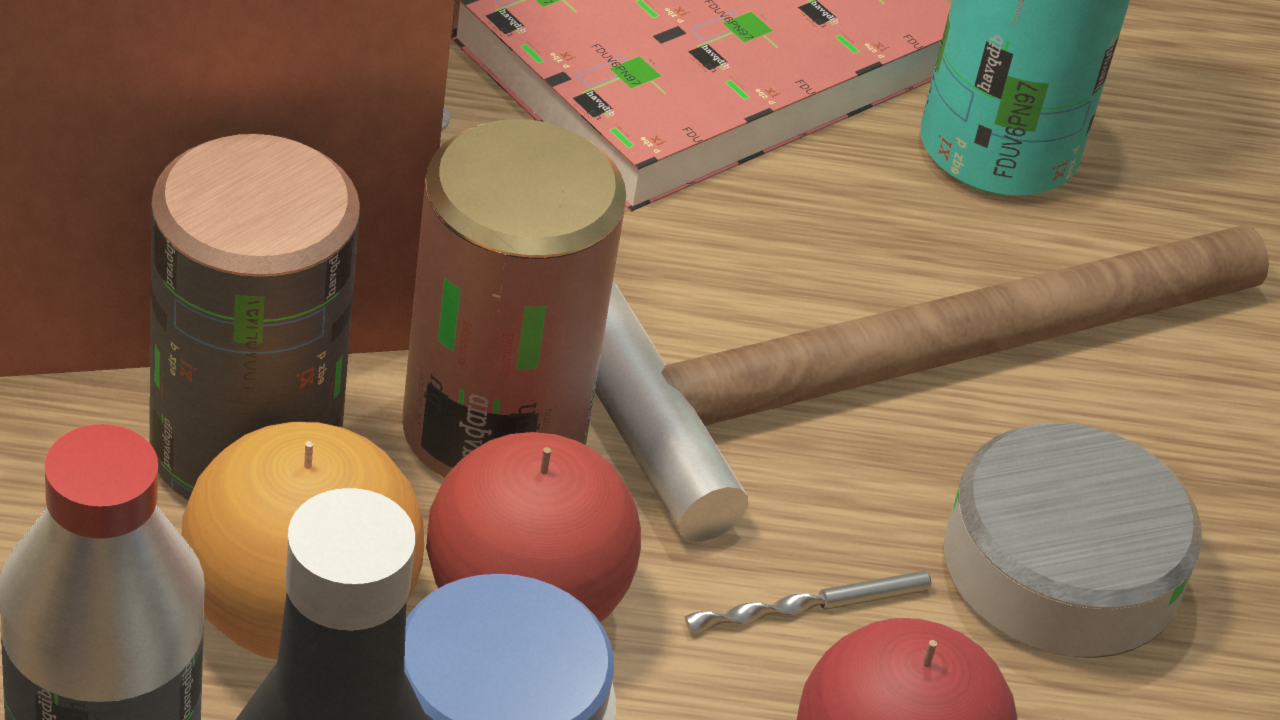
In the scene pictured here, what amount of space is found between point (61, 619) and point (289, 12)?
236 mm

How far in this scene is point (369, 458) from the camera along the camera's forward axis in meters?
0.93

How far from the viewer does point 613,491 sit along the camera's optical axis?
0.94m

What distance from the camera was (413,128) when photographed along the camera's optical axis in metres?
0.98

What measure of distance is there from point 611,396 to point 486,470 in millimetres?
103

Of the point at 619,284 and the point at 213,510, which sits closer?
the point at 213,510

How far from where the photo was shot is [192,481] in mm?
978

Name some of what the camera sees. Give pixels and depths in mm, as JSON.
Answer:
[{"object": "bottle", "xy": [102, 593], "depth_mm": 787}]

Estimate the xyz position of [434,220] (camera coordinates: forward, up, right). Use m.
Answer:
(0.940, 0.045, -0.067)

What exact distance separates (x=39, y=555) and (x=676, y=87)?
42.9cm

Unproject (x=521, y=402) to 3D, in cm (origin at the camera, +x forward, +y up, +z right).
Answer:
(97.6, -1.4, -4.0)

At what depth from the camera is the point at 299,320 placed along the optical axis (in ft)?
3.04

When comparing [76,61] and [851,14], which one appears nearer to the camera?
[76,61]

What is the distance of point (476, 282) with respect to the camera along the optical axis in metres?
0.94

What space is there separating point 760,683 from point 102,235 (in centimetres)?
26.9

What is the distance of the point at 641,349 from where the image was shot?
40.73 inches

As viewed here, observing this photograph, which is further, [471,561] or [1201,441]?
[1201,441]

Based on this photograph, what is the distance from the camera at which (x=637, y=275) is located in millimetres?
1100
